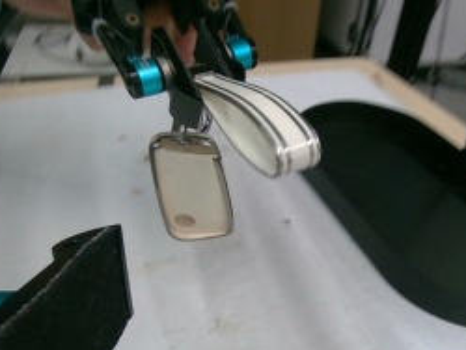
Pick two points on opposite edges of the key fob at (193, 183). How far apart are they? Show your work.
Real size ~ 3.8 cm
Opposite edges: (155, 191), (225, 178)
Size in the image = sqrt((225 - 155)**2 + (191 - 178)**2) = 71 px
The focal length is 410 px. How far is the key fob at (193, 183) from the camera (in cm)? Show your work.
Distance from the camera = focal length * real size / size in the image = 410 * 3.8 / 71 = 21.9 cm
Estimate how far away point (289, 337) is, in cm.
26.2
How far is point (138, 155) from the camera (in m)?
0.41
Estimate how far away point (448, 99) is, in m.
2.30
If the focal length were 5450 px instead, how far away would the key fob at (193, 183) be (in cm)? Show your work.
Distance from the camera = focal length * real size / size in the image = 5450 * 3.8 / 71 = 291.7 cm
